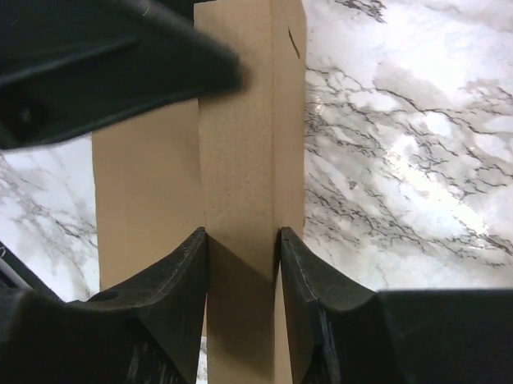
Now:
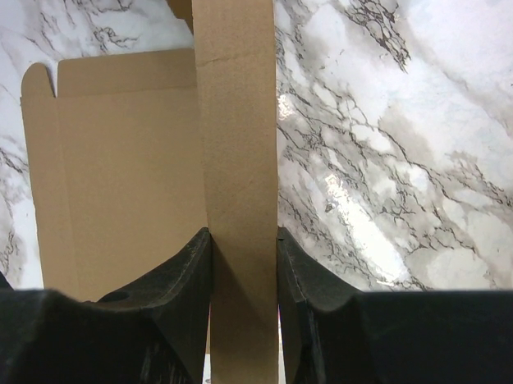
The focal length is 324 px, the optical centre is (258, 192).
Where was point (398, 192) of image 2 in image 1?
[420, 145]
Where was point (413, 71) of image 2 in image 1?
[392, 19]
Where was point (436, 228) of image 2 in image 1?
[477, 169]
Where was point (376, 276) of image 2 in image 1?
[427, 238]
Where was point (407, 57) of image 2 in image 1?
[381, 7]
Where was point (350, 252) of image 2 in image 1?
[391, 222]
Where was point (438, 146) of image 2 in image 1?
[448, 83]
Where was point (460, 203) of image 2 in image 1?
[495, 134]
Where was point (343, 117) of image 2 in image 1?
[336, 91]
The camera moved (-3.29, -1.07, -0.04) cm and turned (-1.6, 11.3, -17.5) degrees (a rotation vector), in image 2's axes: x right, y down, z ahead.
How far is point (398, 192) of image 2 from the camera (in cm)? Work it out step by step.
Same point in image 1: (420, 145)
Lens distortion: small
Without the rotation = (420, 145) rotated by (1.6, -11.3, 17.5) degrees = (355, 178)
Shift in x = 355 - 398 = -43 px
Pixels from centre = 355 - 258 = 97 px
Depth = (focal length · move right - pixels from centre · move ahead) / shift = (324 · (-3.29) - 97 · (-0.04)) / (-43) = (-1065.96 - (-3.88)) / (-43) = -1062.08 / (-43) = 24.7 cm
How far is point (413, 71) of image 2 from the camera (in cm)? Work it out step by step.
Same point in image 1: (392, 19)
Lens distortion: small
Without the rotation = (392, 19) rotated by (1.6, -11.3, 17.5) degrees = (367, 57)
Shift in x = 367 - 413 = -46 px
Pixels from centre = 367 - 258 = 109 px
Depth = (focal length · move right - pixels from centre · move ahead) / shift = (324 · (-3.29) - 109 · (-0.04)) / (-46) = (-1065.96 - (-4.36)) / (-46) = -1061.6 / (-46) = 23.1 cm
